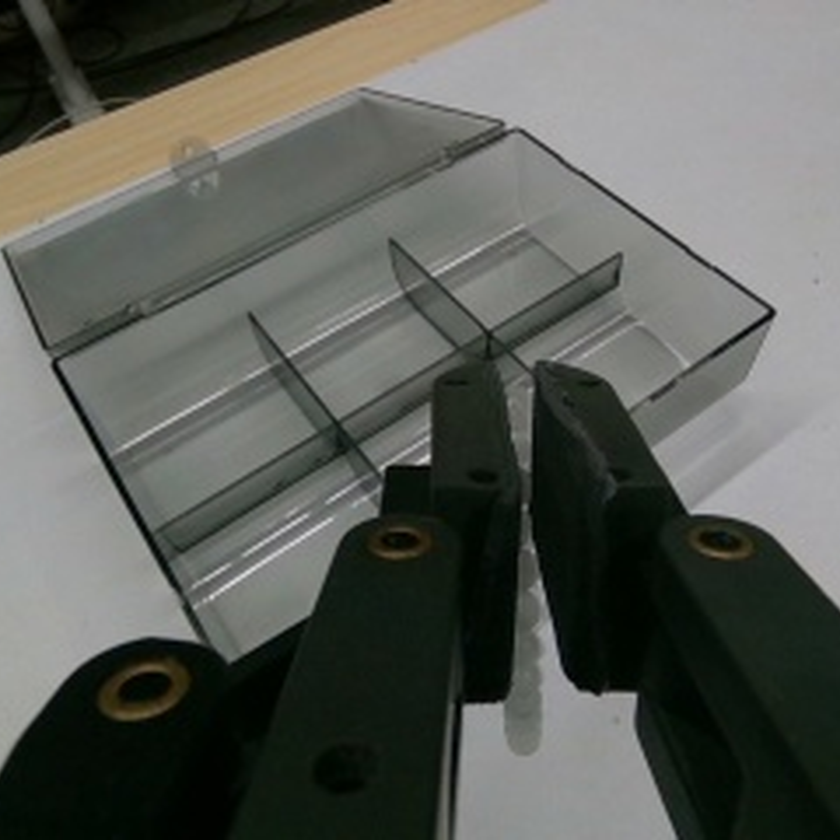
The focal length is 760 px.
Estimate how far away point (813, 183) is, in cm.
32.3
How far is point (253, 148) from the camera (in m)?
0.357
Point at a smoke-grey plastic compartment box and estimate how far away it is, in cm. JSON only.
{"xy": [376, 246], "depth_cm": 28.5}
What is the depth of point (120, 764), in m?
0.053
